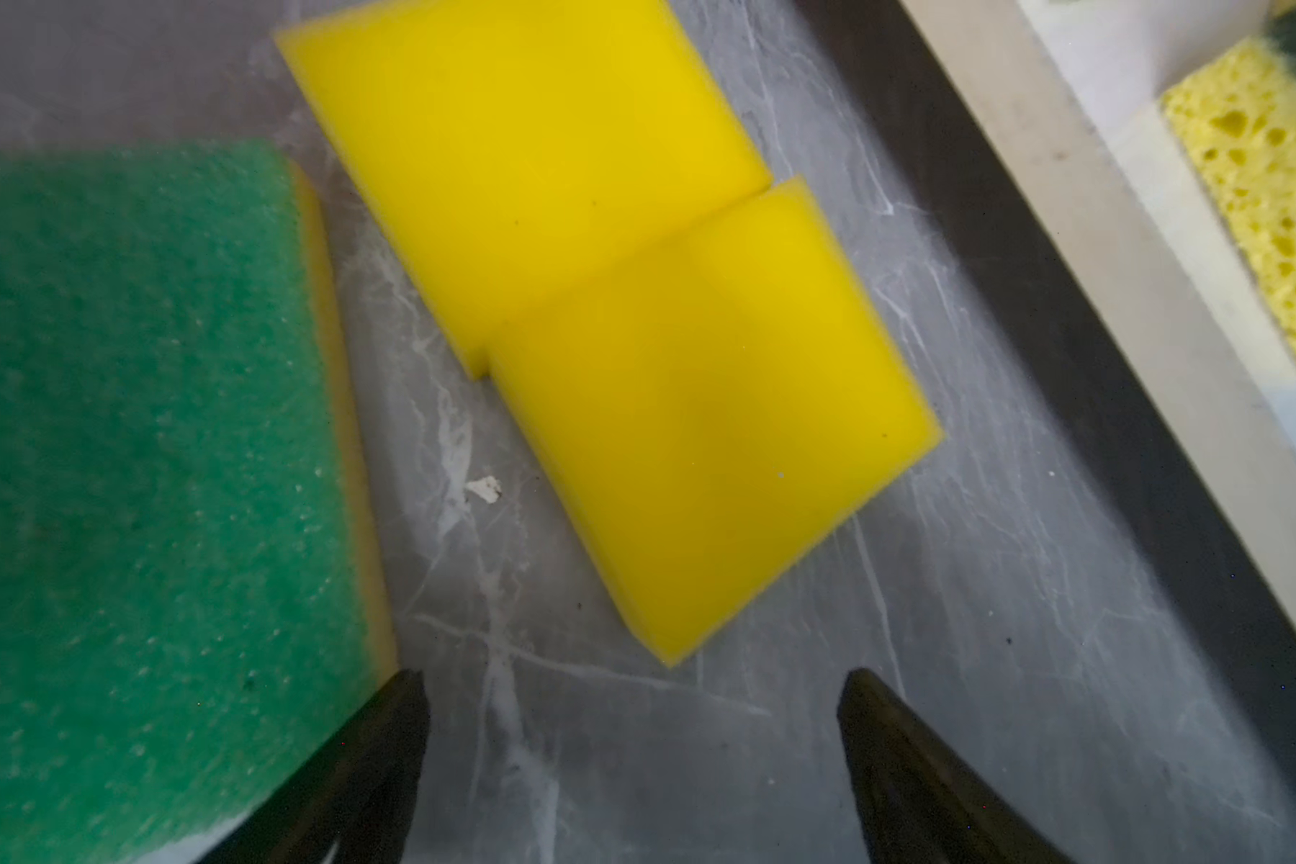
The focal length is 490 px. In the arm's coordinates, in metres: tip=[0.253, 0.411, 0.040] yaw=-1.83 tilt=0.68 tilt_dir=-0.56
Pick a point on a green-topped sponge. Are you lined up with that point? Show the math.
Green-topped sponge: at (179, 637)
Where the gripper would land if lowered straight down: (611, 657)
Gap right in the image ≈ -0.079 m
Gap up in the image ≈ 0.013 m
Image right, in the arm's axes = (cos(yaw), sin(yaw)) = (cos(-1.83), sin(-1.83)) = (-0.256, -0.967)
Image up, in the arm's axes = (-sin(yaw), cos(yaw)) = (0.967, -0.256)
Move = gap right * image right + gap up * image up = -0.079 * (-0.256, -0.967) + 0.013 * (0.967, -0.256) = (0.033, 0.073) m
Goal = tip + move = (0.253, 0.411) + (0.033, 0.073) = (0.286, 0.484) m
Length of the move = sqrt(0.033^2 + 0.073^2) = 0.080 m
Lined up (within 0.02 m)? 0.080 >= 0.02, so no
